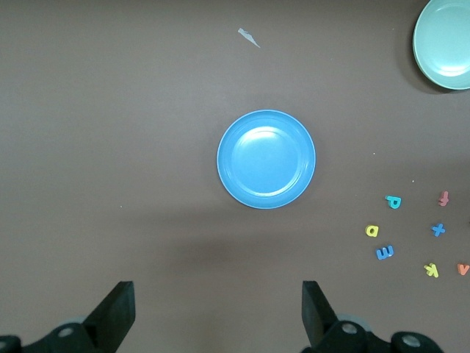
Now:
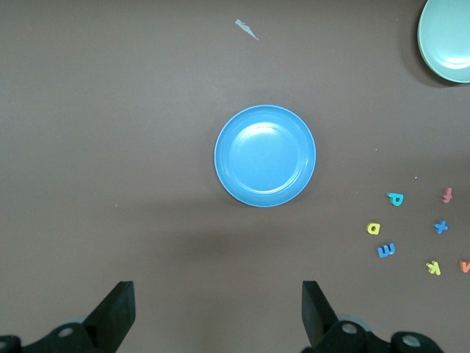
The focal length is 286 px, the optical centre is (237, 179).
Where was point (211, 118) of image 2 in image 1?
[214, 122]
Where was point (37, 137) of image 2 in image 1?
[45, 139]
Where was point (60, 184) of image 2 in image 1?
[67, 185]
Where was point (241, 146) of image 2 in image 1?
[243, 150]
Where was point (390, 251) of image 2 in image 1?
[388, 254]
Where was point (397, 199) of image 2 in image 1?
[395, 202]
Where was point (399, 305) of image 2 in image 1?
[398, 307]
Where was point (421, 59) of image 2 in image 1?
[416, 68]
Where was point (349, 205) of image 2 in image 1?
[348, 208]
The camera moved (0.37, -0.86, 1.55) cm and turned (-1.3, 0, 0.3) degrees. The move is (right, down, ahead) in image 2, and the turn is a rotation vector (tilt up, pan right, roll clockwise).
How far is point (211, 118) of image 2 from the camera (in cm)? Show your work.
In image 1: (214, 122)
Lens distortion: small
Corrected for the turn = (214, 122) rotated by (1.3, 0, -0.3) degrees = (214, 115)
Shift in x = 214 - 211 = 3 px, too small to triangulate
Depth by eye ≈ 55.8 cm
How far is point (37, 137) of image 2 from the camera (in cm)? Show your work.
In image 1: (45, 139)
Lens distortion: small
Corrected for the turn = (45, 139) rotated by (1.3, 0, -0.3) degrees = (44, 133)
Shift in x = 44 - 37 = 7 px, too small to triangulate
Depth by eye ≈ 54.7 cm
